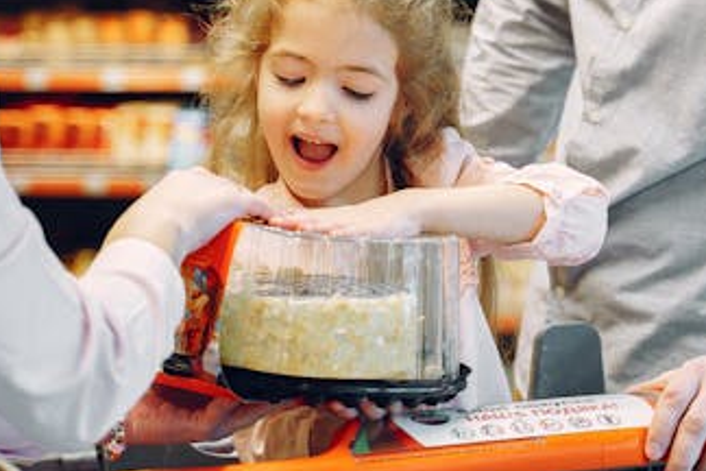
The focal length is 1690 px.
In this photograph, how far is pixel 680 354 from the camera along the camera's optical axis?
7.27 feet

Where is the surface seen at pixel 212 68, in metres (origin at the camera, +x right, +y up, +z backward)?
(-0.18, 0.21, -2.15)

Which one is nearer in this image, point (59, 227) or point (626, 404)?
point (626, 404)

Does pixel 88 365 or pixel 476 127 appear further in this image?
pixel 476 127

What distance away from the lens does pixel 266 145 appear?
208 centimetres

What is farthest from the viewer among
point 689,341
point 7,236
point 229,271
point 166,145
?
point 166,145

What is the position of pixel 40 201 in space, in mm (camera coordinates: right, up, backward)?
(-1265, 141, -6977)

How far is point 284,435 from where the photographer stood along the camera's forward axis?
73.3 inches

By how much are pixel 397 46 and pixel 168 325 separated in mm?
735

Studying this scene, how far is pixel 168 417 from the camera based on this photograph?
1.71m

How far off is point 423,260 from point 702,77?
0.65 meters

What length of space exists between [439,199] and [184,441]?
42cm

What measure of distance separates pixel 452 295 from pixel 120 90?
5.14 metres

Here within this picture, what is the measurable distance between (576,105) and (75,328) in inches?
48.9

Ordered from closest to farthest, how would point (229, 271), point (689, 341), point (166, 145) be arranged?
point (229, 271)
point (689, 341)
point (166, 145)

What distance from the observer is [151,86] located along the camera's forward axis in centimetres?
640

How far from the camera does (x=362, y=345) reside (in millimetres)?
1566

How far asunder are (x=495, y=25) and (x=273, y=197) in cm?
62

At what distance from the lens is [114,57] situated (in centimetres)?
645

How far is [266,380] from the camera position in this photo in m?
1.57

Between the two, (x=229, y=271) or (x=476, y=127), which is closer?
(x=229, y=271)

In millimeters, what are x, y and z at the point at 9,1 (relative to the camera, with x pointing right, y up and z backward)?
(-1381, 946, -6876)

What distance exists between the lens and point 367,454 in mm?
1526
